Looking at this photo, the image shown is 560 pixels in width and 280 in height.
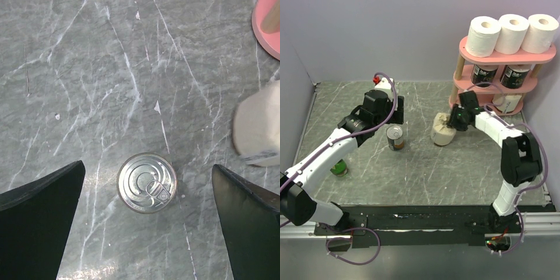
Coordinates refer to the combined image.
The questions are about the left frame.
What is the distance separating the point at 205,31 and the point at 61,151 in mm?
357

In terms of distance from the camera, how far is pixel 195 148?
0.398 meters

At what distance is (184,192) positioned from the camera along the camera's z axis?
38.2cm

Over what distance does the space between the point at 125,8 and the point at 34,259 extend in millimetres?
479

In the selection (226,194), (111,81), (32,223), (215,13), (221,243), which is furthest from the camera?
(215,13)

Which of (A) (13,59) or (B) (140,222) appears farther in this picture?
(A) (13,59)

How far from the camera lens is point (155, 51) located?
17.23 inches

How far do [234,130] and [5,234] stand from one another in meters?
0.369

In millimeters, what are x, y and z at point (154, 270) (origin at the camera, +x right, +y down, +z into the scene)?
(24, 207, 358)

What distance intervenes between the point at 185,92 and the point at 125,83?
112 mm

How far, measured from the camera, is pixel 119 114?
41.1 centimetres

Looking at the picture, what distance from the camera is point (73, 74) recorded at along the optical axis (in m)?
0.428

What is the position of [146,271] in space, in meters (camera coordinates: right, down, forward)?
(0.010, 0.208, 0.358)

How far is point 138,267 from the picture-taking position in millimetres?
359

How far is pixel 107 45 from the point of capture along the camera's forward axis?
17.33 inches

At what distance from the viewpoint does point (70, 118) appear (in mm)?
411

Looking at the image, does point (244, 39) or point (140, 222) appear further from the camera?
point (244, 39)
